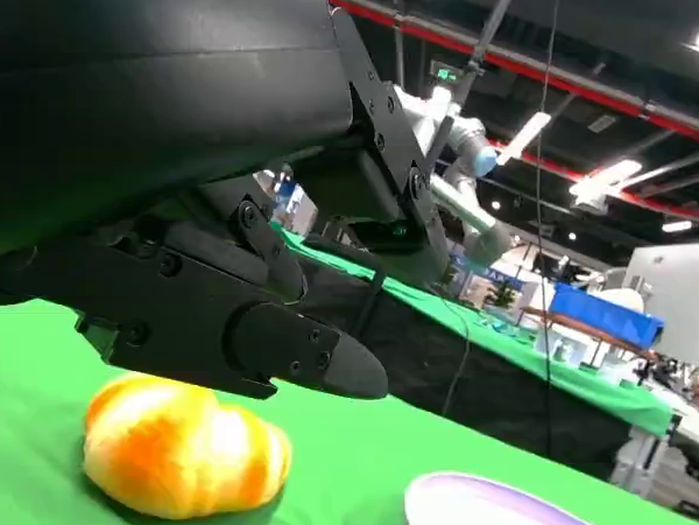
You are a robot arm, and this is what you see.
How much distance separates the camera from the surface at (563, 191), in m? 6.118 metres
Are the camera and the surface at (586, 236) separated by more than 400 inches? No
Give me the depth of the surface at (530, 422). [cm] 95.5 centimetres
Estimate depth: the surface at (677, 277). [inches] 53.7 inches
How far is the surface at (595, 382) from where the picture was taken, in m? 0.937 metres
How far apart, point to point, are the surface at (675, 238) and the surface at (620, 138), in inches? 67.9 inches
